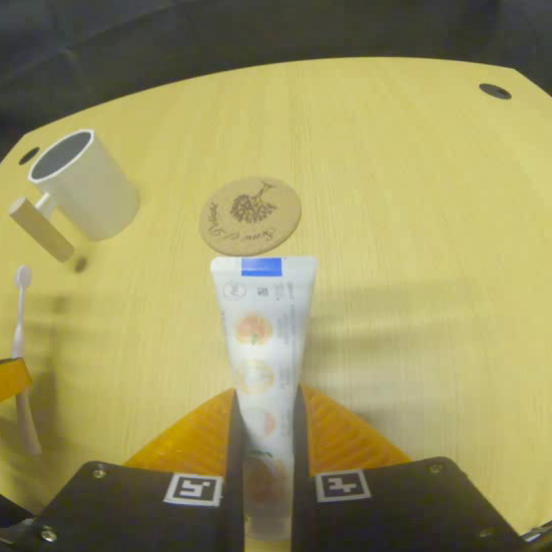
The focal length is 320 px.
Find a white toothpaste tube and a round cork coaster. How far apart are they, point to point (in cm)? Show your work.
White toothpaste tube: pixel (262, 283), depth ≈ 10.9 cm
Round cork coaster: pixel (249, 217), depth ≈ 29.3 cm
Offset across the image ≈ 5.3 cm
Depth offset = 29.3 - 10.9 = 18.4 cm
Straight-line distance = sqrt(offset across the image^2 + depth offset^2) = sqrt(5.3^2 + 18.4^2) = 19.1 cm
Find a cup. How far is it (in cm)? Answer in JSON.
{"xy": [76, 174], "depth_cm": 23.5}
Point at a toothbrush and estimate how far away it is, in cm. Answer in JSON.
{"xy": [22, 272], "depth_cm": 19.2}
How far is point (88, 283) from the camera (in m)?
0.281
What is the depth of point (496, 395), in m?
0.158
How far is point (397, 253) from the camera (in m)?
0.241
